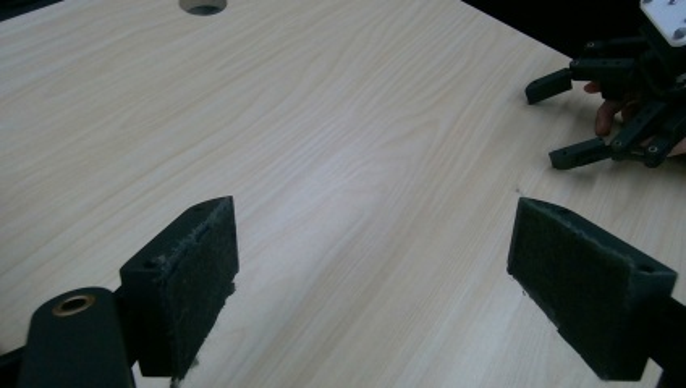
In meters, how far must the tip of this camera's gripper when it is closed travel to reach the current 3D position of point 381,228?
0.148

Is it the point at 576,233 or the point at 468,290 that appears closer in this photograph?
the point at 576,233

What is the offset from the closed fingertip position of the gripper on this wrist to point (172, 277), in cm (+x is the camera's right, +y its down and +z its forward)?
(-4.2, 0.9, -4.8)

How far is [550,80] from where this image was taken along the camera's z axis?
1.103 ft

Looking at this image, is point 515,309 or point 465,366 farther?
point 515,309

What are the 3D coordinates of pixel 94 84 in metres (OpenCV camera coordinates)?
(-0.209, -0.092, 0.295)

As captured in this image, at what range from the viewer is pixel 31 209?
23.1 centimetres

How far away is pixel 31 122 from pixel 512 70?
1.487 feet

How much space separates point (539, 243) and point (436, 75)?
0.315 metres

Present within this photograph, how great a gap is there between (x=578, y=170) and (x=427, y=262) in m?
0.185

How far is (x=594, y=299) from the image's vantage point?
7.0 cm

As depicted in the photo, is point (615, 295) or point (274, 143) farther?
point (274, 143)

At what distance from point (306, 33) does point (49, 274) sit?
0.307 metres

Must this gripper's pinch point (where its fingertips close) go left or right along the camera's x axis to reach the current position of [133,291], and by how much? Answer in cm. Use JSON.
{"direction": "left", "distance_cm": 4.8}

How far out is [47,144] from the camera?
0.847 feet

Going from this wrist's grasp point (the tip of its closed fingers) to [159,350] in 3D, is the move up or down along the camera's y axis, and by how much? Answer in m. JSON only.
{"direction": "down", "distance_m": 0.023}

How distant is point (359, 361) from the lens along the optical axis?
208 millimetres

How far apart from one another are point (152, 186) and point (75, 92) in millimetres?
121

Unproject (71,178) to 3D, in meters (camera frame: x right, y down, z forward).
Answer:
(-0.191, -0.010, 0.246)

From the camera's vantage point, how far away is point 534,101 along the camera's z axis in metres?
0.352

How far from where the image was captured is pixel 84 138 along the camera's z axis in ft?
0.869

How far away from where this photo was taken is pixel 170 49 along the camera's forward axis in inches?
13.02

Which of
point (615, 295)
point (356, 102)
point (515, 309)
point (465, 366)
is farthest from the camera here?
point (356, 102)

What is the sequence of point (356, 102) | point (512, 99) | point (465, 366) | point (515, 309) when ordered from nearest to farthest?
point (465, 366) < point (515, 309) < point (356, 102) < point (512, 99)

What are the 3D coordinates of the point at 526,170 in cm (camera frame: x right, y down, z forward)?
(16.5, -2.0, 31.0)

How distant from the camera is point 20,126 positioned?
0.864 feet
